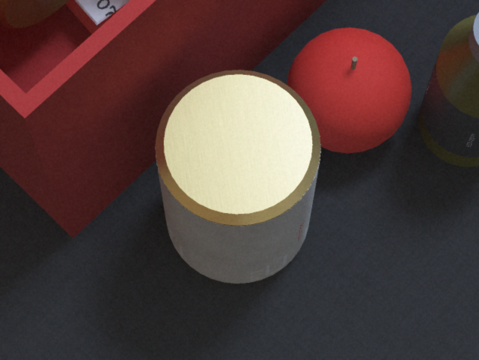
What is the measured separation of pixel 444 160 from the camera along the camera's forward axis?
71.8cm

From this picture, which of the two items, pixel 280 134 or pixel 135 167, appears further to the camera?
pixel 135 167

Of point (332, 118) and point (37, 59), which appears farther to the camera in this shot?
point (37, 59)

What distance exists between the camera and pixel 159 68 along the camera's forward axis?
622 mm

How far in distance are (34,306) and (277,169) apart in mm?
167

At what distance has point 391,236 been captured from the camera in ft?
2.314

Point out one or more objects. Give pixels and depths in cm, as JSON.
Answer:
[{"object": "can", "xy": [237, 174], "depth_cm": 60.0}]

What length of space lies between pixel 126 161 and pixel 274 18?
0.350 feet

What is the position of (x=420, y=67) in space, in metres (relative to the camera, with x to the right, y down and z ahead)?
(0.098, -0.061, 0.736)

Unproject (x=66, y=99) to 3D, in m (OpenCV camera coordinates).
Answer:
(-0.072, -0.033, 0.563)

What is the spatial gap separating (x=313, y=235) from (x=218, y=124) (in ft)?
0.399

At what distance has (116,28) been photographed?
55.6cm

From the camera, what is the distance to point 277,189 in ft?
1.960

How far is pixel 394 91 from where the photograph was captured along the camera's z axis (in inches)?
26.63

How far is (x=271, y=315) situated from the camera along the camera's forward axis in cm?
69.2

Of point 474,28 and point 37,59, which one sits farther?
point 37,59

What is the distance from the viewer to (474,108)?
644 mm

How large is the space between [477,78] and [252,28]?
4.70 inches
